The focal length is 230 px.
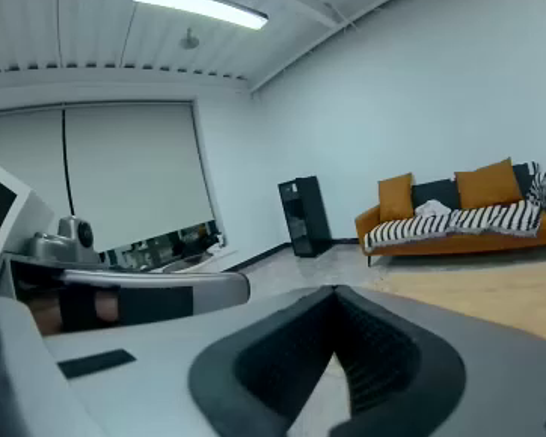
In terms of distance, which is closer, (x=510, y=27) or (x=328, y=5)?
(x=510, y=27)

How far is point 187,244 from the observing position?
3152mm

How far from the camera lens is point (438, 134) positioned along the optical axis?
165.8 cm

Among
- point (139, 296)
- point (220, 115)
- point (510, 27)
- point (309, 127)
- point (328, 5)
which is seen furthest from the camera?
point (220, 115)

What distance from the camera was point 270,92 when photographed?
10.611 ft

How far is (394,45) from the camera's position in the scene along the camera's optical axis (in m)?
1.673

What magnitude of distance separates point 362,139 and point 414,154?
626 mm

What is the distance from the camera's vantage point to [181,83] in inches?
112.47

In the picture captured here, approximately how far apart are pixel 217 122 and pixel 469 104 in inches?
124.88

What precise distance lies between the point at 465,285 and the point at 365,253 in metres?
1.373

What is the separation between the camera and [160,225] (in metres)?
2.960

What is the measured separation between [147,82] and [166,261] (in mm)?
2274

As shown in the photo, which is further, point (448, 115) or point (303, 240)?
point (303, 240)

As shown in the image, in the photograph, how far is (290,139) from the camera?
316.6cm

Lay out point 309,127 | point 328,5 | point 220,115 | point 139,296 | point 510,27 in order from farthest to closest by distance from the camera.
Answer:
point 220,115
point 309,127
point 328,5
point 510,27
point 139,296

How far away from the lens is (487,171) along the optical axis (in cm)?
129.5

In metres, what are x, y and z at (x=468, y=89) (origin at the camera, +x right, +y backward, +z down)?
(1.676, -1.302, -1.111)

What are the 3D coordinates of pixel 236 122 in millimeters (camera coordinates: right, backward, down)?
(-610, -3347, -1424)

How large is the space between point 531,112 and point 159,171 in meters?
4.081

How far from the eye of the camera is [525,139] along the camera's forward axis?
106.0 cm

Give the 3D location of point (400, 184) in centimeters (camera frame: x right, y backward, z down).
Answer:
(125.1, -200.1, -31.1)

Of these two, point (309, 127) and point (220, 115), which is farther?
point (220, 115)

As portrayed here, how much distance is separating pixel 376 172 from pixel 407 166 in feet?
1.246
